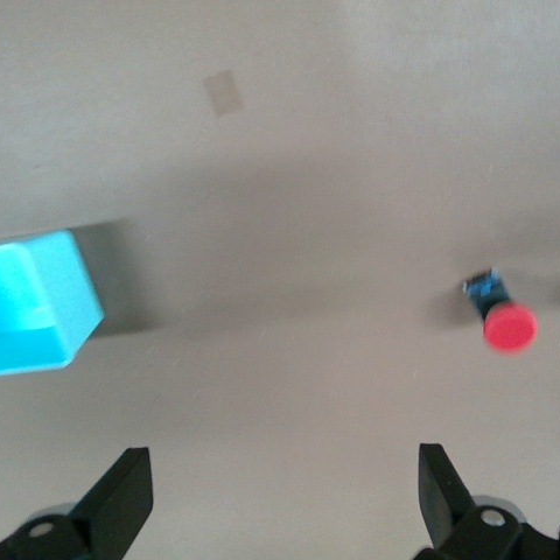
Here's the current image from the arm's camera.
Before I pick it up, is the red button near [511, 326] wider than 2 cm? Yep.
